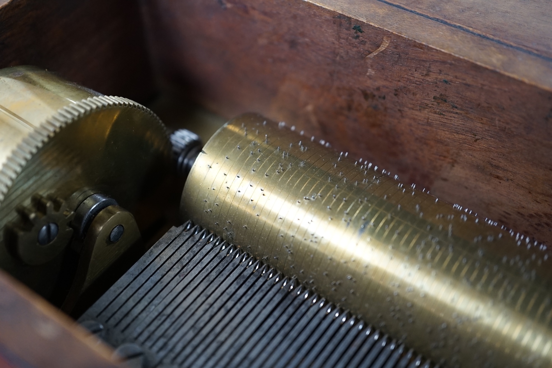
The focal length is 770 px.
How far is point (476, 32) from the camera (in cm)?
16.3
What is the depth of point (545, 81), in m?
0.151
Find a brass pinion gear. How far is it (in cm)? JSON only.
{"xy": [40, 230], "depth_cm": 14.7}
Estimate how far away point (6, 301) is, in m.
0.132
